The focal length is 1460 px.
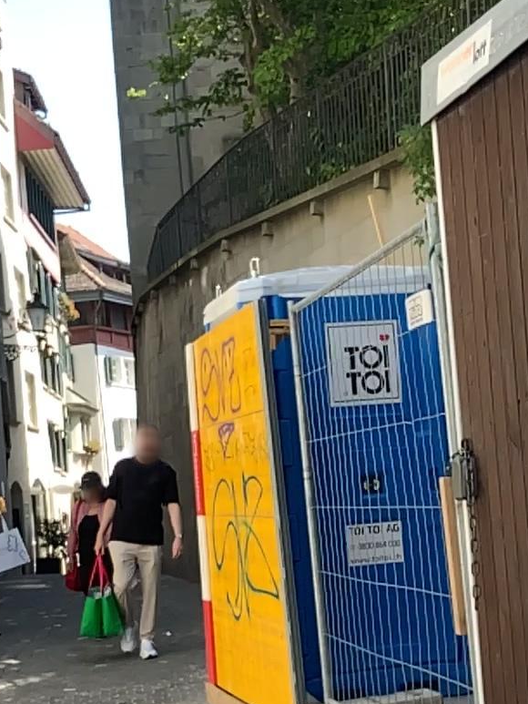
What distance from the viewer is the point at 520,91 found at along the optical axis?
12.7 feet

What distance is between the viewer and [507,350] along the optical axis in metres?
3.92

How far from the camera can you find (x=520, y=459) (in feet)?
12.6

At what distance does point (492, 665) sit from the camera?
3.94m

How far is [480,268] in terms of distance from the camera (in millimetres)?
4153
